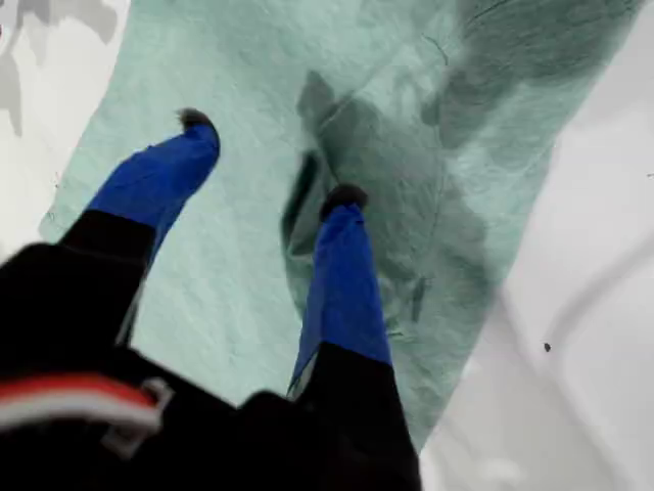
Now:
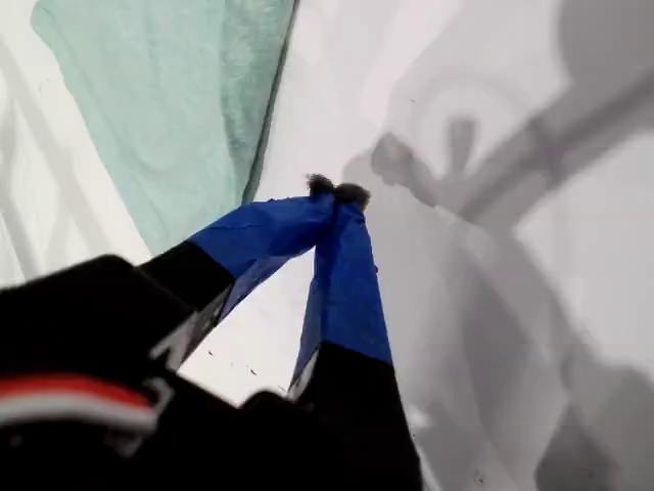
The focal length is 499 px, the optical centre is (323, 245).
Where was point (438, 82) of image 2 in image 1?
out of view
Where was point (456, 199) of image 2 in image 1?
out of view
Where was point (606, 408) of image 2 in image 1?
out of view
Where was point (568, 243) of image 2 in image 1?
out of view
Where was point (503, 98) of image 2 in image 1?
out of view
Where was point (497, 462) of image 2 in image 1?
out of view
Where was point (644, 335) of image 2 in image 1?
out of view
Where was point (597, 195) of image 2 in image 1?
out of view
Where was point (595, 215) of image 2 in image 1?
out of view
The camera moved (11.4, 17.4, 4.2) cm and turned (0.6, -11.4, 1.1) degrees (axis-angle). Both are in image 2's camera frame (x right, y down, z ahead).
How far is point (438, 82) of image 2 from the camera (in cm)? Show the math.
In image 1: out of view, so can't triangulate
Estimated depth ≈ 16.0 cm
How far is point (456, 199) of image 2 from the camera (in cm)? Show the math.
In image 1: out of view, so can't triangulate
Estimated depth ≈ 16.4 cm
